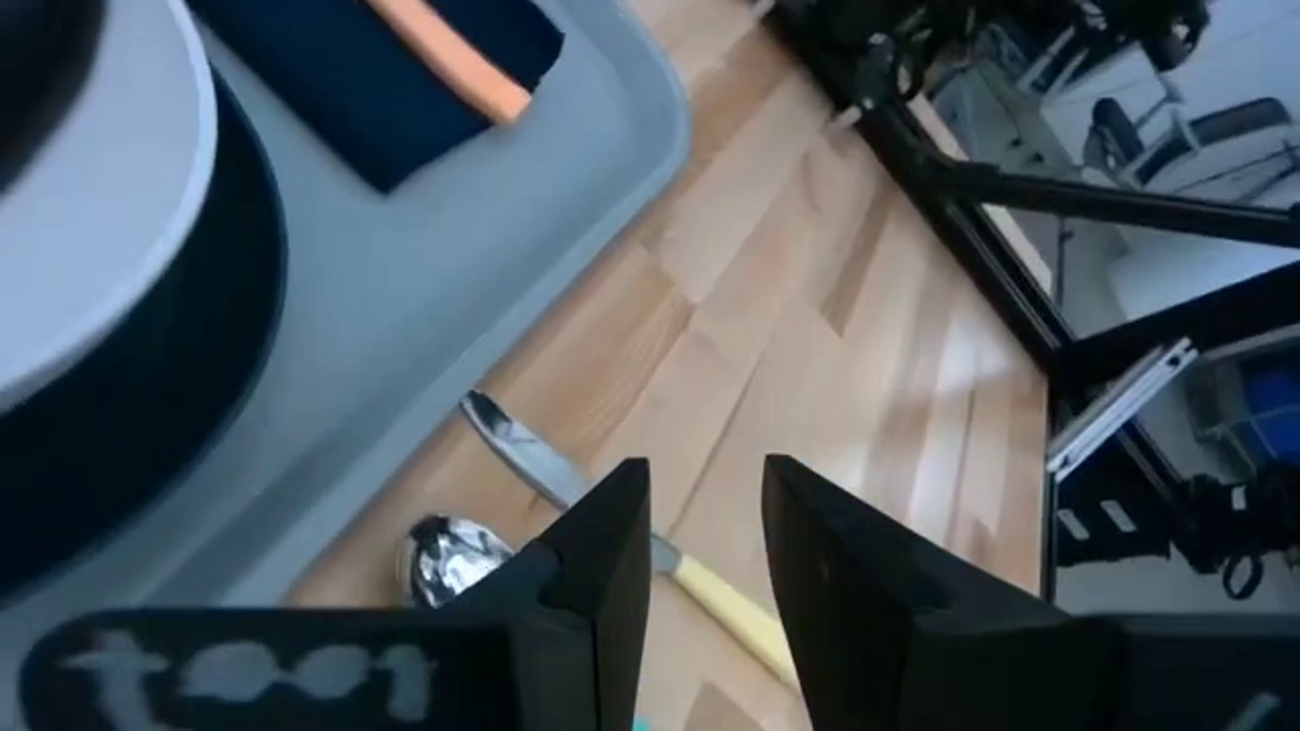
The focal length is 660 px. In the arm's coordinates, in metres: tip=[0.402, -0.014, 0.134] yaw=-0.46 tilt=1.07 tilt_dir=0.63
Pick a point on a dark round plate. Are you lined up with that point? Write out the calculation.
Dark round plate: at (106, 437)
Going straight down, the gripper lands at: (427, 605)
Offset right in the picture: about -0.084 m
Offset up in the picture: about 0.024 m
Picture right, in the arm's axes = (cos(yaw), sin(yaw)) = (cos(-0.46), sin(-0.46)) = (0.896, -0.444)
Picture up, in the arm's axes = (-sin(yaw), cos(yaw)) = (0.444, 0.896)
Move = offset right * picture right + offset up * picture up = -0.084 * (0.896, -0.444) + 0.024 * (0.444, 0.896) = (-0.065, 0.059) m
Target = tip + move = (0.402, -0.014) + (-0.065, 0.059) = (0.337, 0.045) m
Length of the move = sqrt((-0.065)^2 + 0.059^2) = 0.088 m
Lined up (within 0.02 m)? 0.088 >= 0.02, so no
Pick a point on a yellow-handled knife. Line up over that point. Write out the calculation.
Yellow-handled knife: at (553, 476)
Going straight down, the gripper lands at: (427, 605)
Offset right in the picture: about 0.044 m
Offset up in the picture: about 0.054 m
Picture right, in the arm's axes = (cos(yaw), sin(yaw)) = (cos(-0.46), sin(-0.46)) = (0.896, -0.444)
Picture up, in the arm's axes = (-sin(yaw), cos(yaw)) = (0.444, 0.896)
Move = offset right * picture right + offset up * picture up = 0.044 * (0.896, -0.444) + 0.054 * (0.444, 0.896) = (0.063, 0.029) m
Target = tip + move = (0.402, -0.014) + (0.063, 0.029) = (0.465, 0.015) m
Length of the move = sqrt(0.063^2 + 0.029^2) = 0.069 m
Lined up to begin with (within 0.02 m)? 0.069 >= 0.02, so no
